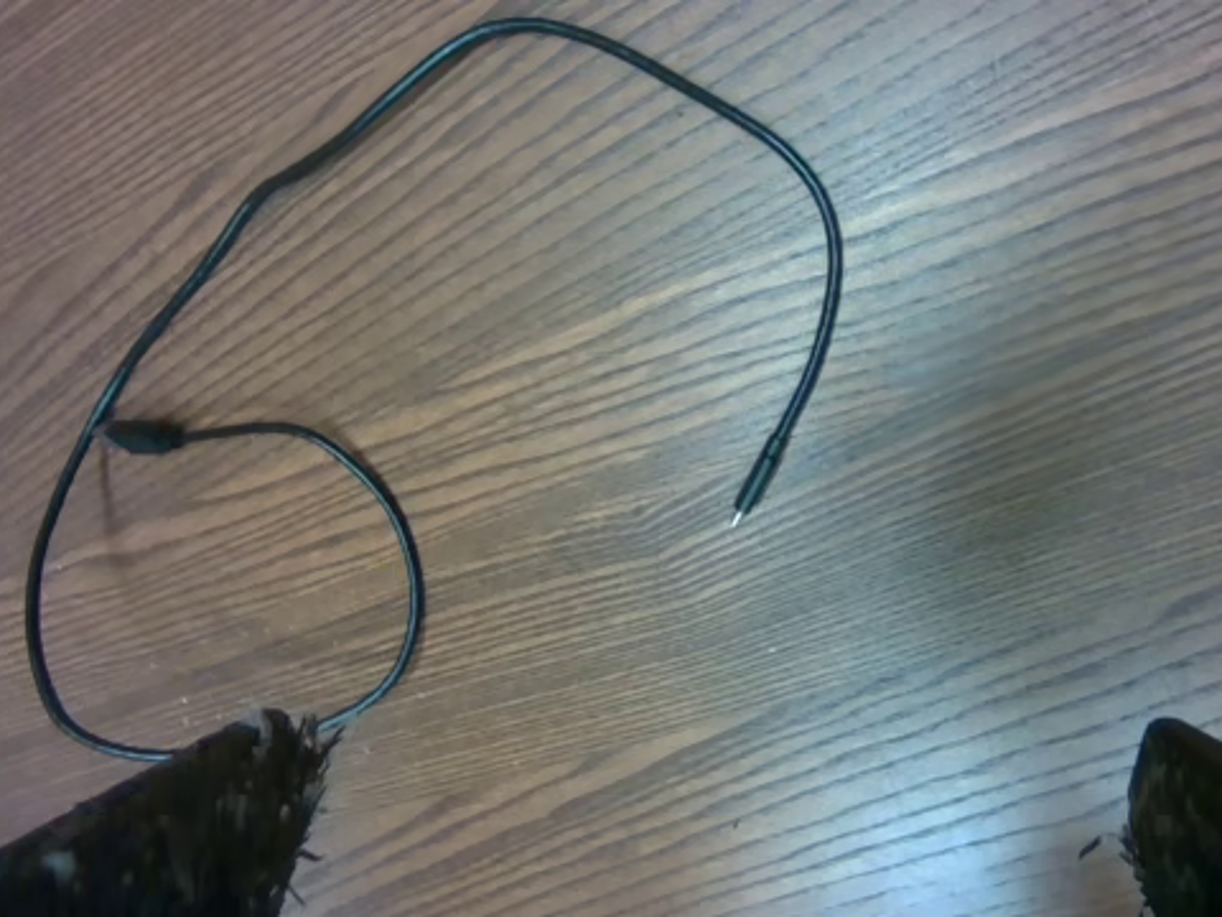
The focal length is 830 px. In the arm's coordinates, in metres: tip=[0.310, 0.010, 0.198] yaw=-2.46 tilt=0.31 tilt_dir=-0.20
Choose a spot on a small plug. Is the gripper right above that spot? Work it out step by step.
Small plug: at (148, 436)
Where the gripper would land: (856, 445)
Gap right in the image ≈ -0.306 m
Gap up in the image ≈ -0.008 m
Image right, in the arm's axes = (cos(yaw), sin(yaw)) = (cos(-2.46), sin(-2.46)) = (-0.777, -0.630)
Image up, in the arm's axes = (-sin(yaw), cos(yaw)) = (0.630, -0.777)
Move = gap right · image right + gap up · image up = -0.306 · (-0.777, -0.630) + (-0.008) · (0.630, -0.777) = (0.233, 0.199) m
New position = tip + move = (0.310, 0.010) + (0.233, 0.199) = (0.543, 0.209) m
Length of the move = √(0.233² + 0.199²) = 0.306 m
Lined up (within 0.02 m)? 0.306 ≥ 0.02, so no
